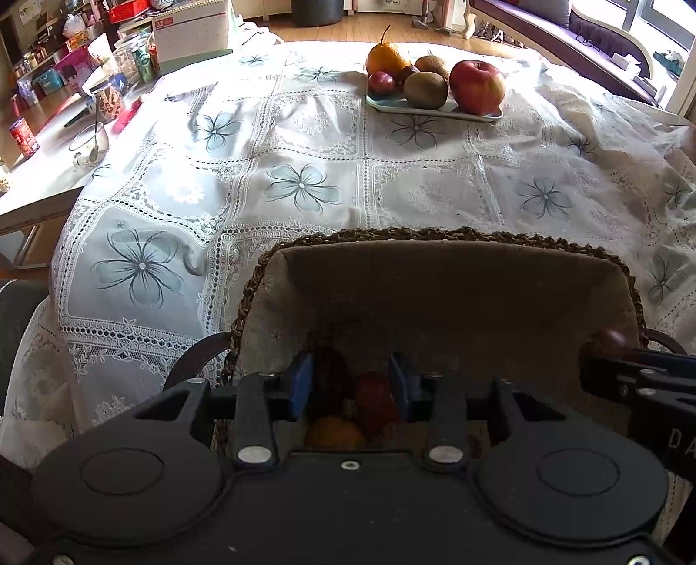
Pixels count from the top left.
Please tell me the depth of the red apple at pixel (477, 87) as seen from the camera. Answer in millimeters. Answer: 339 millimetres.
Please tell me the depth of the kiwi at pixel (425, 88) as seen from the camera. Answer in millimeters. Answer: 362 millimetres.
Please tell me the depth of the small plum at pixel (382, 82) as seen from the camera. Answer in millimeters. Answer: 387 millimetres.
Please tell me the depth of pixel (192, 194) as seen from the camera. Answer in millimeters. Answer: 311 millimetres.
